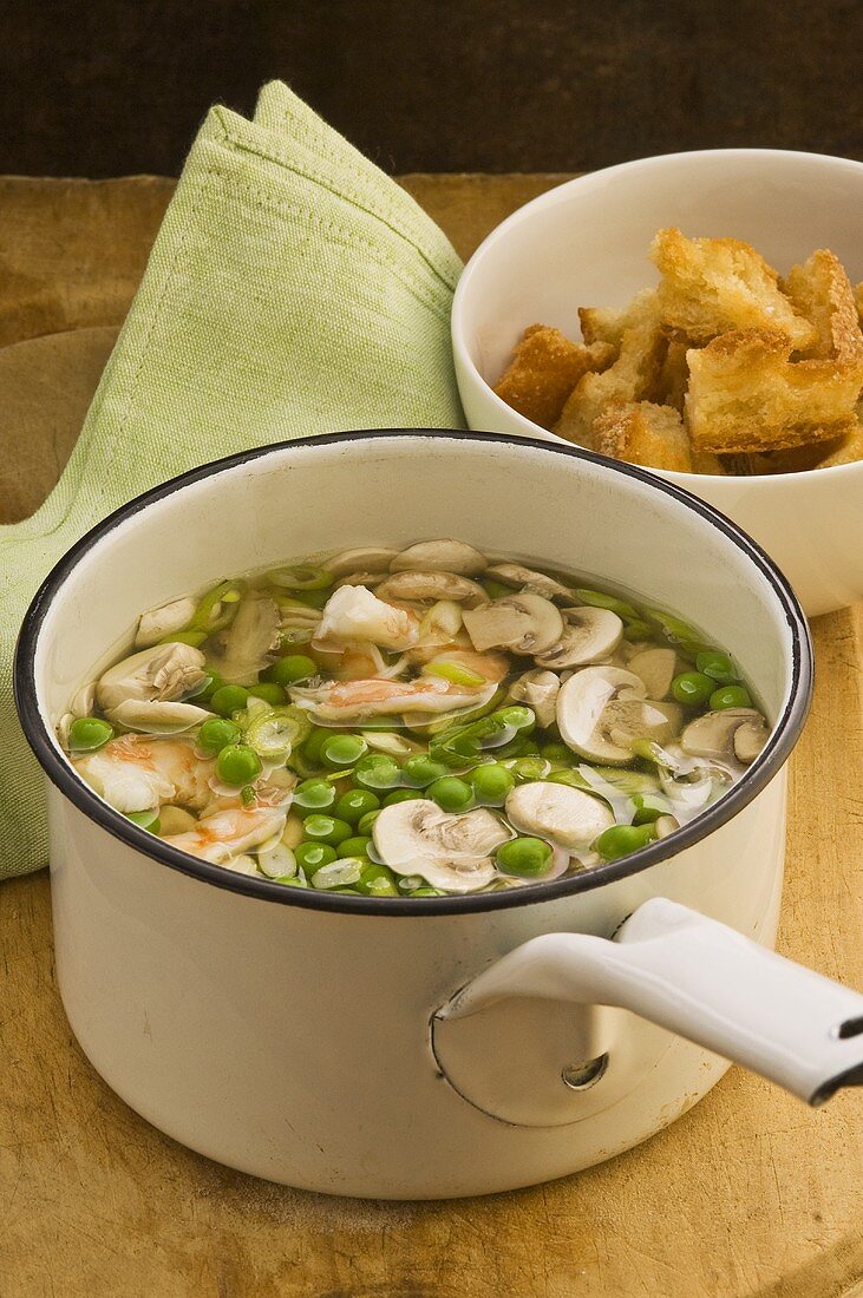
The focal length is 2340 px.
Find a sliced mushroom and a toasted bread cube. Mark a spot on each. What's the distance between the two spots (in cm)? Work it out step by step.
Sliced mushroom: pixel (439, 844), depth ~ 46.4 cm
Toasted bread cube: pixel (766, 394), depth ~ 58.8 cm
Offset across the image ~ 13.2 cm
Depth offset = 58.8 - 46.4 = 12.4 cm
Straight-line distance = sqrt(offset across the image**2 + depth offset**2) = sqrt(13.2**2 + 12.4**2) = 18.1 cm
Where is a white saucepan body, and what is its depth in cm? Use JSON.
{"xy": [354, 971], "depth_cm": 42.3}
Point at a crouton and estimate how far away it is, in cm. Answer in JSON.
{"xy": [721, 289], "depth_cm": 61.3}
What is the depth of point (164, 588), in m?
0.53
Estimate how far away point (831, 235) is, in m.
0.71
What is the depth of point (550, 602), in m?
0.54
